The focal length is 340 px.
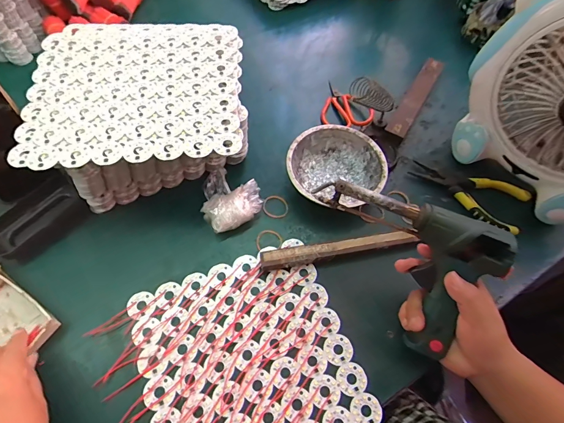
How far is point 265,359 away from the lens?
357mm

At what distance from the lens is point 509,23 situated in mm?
403

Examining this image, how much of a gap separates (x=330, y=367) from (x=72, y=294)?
295mm

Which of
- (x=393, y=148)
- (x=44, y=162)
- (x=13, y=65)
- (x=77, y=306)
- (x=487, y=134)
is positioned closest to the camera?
(x=44, y=162)

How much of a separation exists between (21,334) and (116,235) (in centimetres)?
13.7

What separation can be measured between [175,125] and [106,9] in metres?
0.399

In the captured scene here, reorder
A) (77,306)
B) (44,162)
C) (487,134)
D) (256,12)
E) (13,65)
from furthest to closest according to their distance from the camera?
1. (256,12)
2. (13,65)
3. (487,134)
4. (77,306)
5. (44,162)

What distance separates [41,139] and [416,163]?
1.517 ft

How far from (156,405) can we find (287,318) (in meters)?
0.154

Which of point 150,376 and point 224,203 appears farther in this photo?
point 224,203

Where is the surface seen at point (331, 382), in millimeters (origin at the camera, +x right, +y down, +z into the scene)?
(50, 175, 348)

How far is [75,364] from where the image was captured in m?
0.348

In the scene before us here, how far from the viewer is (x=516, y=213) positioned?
1.491 feet

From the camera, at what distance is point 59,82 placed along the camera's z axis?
0.399 m

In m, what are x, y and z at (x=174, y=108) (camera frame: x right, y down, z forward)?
(-0.123, -0.118, 0.390)

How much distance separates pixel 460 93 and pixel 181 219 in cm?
46.0

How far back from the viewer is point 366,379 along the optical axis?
13.80 inches

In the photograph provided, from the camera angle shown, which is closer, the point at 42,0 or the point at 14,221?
the point at 14,221

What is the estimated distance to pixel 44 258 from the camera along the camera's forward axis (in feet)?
1.326

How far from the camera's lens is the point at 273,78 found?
0.582 meters

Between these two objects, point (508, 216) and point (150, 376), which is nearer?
point (150, 376)

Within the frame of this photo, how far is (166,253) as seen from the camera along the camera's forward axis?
0.415 meters

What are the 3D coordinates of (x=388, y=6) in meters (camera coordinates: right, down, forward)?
(0.226, -0.435, 0.724)
